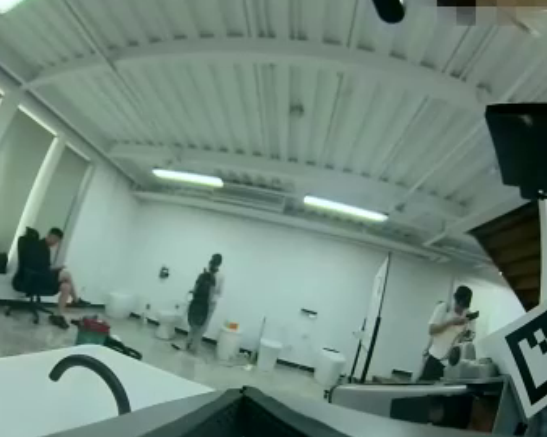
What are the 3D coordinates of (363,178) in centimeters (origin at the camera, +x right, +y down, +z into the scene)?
(123.2, -56.1, 339.0)

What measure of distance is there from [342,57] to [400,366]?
4.972 meters

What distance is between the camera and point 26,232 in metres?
2.389

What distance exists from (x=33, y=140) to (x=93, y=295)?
3145 millimetres

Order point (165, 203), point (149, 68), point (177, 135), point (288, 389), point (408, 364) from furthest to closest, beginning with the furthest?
point (165, 203) → point (408, 364) → point (177, 135) → point (288, 389) → point (149, 68)

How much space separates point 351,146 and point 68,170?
433.7cm

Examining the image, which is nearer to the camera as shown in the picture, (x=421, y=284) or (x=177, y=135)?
(x=177, y=135)

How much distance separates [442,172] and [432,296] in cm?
281.6

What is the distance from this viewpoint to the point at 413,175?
3103 millimetres

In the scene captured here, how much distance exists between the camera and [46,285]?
2299 millimetres

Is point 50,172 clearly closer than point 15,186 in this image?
No

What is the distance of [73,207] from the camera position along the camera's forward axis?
3.511m

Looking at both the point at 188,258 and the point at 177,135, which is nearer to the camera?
the point at 177,135

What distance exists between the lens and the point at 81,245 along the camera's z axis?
11.920 feet

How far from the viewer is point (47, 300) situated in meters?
2.736

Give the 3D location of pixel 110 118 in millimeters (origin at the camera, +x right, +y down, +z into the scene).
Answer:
(-2321, -1583, 3111)

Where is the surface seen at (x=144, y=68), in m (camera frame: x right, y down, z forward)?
(-1.274, -1.643, 2.240)

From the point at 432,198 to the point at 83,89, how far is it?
486.2cm

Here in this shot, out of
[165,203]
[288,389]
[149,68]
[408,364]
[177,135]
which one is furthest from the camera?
[165,203]

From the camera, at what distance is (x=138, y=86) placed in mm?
2488

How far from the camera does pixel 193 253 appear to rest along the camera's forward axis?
470.0cm

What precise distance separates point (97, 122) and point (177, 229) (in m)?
2.546

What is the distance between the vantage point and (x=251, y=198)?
14.338ft
